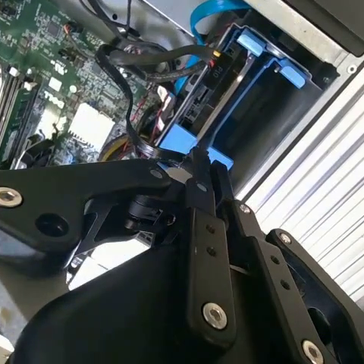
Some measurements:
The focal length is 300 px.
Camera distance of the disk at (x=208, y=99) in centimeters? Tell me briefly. Approximately 20.0 centimeters.
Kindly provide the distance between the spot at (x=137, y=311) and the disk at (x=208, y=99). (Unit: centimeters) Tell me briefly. Somewhere around 16.0 centimeters.
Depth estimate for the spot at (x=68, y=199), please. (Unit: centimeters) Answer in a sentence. It's 8.1 centimeters away.
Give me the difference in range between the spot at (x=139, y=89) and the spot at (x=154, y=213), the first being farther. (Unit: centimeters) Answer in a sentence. The spot at (x=139, y=89) is 22.6 centimeters farther back.
